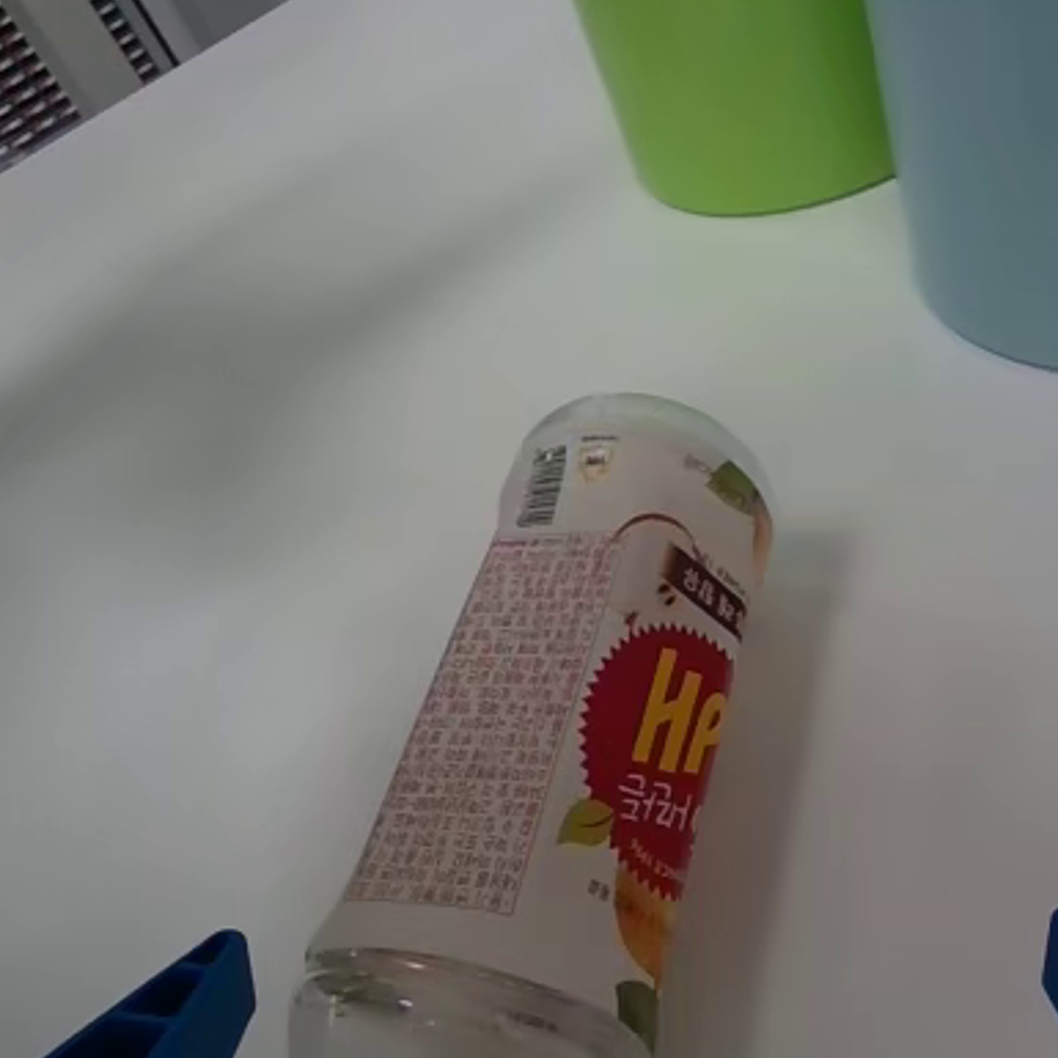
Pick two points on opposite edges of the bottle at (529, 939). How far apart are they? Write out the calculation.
True span: about 5.9 cm
Opposite edges: (353, 880), (660, 983)
Span in pixels = sqrt((660 - 353)^2 + (983 - 880)^2) = 324 px
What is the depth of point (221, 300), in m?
0.517
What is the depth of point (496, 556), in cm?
24.0
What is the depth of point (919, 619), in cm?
27.2
